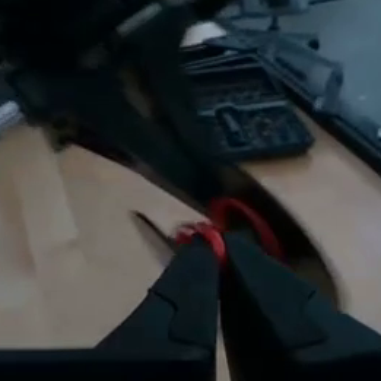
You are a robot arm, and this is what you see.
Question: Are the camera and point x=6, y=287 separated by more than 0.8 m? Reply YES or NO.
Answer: NO

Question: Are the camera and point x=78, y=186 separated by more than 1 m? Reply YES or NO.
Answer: NO

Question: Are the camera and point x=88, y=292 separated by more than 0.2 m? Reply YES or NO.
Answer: YES

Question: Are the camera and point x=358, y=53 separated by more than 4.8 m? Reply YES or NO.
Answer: NO

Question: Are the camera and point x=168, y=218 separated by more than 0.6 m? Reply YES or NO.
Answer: NO

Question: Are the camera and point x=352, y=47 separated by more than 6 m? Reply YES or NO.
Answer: NO

